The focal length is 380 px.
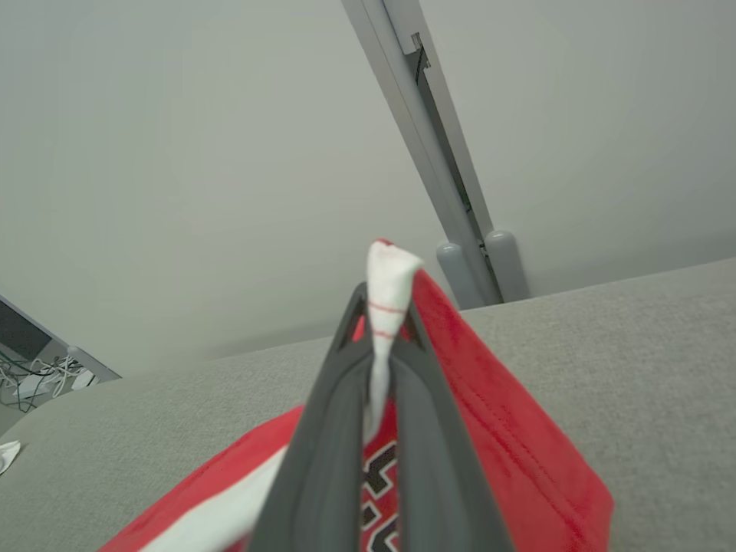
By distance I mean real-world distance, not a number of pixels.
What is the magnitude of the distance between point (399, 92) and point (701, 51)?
0.951ft

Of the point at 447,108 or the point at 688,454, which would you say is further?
the point at 447,108

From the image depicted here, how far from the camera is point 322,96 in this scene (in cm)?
42.2

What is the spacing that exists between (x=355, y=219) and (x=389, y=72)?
0.636 ft

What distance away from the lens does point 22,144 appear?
54.7 cm

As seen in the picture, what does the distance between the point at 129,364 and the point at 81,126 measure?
64.4 centimetres

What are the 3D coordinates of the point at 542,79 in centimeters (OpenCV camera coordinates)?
(17.6, -19.9, 36.4)

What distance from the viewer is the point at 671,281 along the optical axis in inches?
8.48

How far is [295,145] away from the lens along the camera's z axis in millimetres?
468

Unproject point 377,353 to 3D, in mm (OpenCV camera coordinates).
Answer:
(2, 17, 83)

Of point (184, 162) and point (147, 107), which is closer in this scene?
point (147, 107)

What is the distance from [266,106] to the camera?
0.442 m

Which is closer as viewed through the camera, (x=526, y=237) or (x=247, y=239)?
(x=526, y=237)

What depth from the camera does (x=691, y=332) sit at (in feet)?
0.603

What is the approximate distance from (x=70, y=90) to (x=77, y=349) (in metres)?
0.720

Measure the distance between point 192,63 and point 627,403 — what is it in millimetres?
509

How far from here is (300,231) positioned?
55.6 cm

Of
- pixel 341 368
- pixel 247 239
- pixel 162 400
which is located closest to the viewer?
pixel 341 368

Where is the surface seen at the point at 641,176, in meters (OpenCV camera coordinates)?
(0.311, -0.113, 0.405)

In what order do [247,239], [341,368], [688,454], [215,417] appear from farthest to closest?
1. [247,239]
2. [215,417]
3. [688,454]
4. [341,368]

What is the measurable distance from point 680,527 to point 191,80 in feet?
1.809

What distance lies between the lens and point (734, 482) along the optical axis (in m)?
0.130

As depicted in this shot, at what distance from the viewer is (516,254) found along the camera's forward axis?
0.512 m
